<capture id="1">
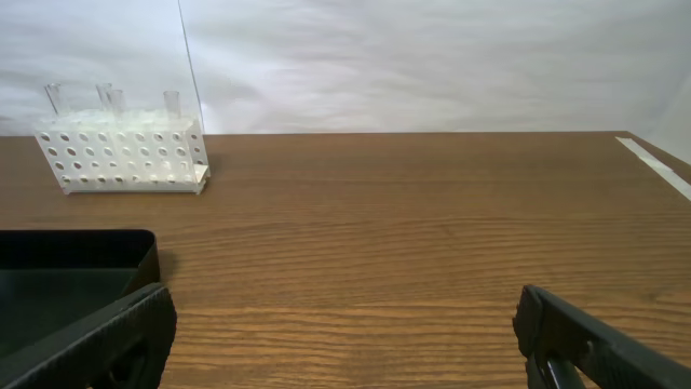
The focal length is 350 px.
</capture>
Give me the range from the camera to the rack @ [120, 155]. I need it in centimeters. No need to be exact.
The camera is 42 cm from the rack @ [120, 155].

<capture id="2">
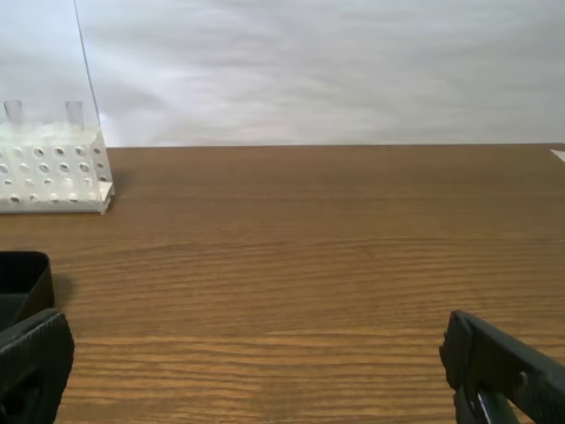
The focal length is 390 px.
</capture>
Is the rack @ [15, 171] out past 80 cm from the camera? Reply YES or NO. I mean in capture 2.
NO.

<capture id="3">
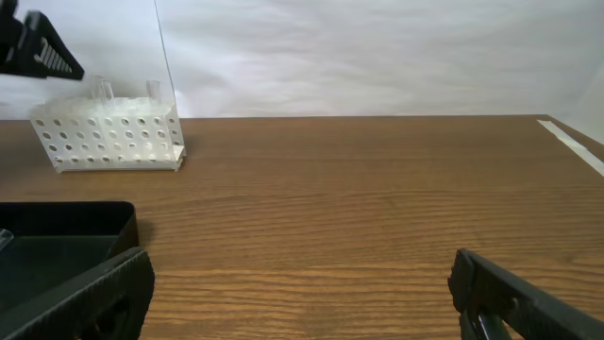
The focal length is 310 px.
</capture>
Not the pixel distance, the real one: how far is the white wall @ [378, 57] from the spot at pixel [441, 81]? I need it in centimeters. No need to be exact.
I'd say 14 cm.

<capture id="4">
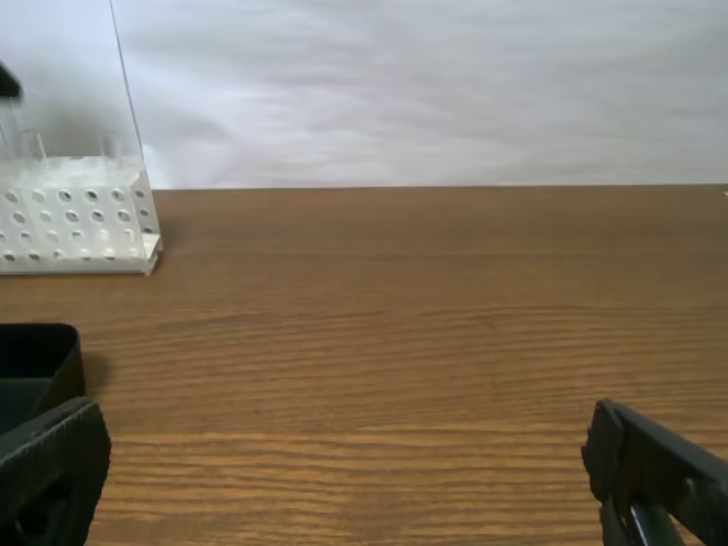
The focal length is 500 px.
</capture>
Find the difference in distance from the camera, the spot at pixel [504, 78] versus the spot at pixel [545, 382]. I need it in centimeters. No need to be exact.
Estimated 22 cm.

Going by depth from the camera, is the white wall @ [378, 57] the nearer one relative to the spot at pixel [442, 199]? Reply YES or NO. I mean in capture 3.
NO.

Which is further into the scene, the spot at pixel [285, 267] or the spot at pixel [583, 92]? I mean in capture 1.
It's the spot at pixel [583, 92].

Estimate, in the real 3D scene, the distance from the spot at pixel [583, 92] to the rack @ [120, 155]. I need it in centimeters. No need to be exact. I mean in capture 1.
That's roughly 72 cm.

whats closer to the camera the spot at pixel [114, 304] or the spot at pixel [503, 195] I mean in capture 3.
The spot at pixel [114, 304], by the look of it.

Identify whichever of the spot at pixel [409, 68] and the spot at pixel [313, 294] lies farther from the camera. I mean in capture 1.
The spot at pixel [409, 68], it's more distant.

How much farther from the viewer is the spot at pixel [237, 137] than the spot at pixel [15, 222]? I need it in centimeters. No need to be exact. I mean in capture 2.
20 cm, approximately.

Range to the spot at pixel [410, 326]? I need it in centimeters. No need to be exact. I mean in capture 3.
Somewhere near 26 cm.

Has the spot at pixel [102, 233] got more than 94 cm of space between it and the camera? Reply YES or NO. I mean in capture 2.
NO.

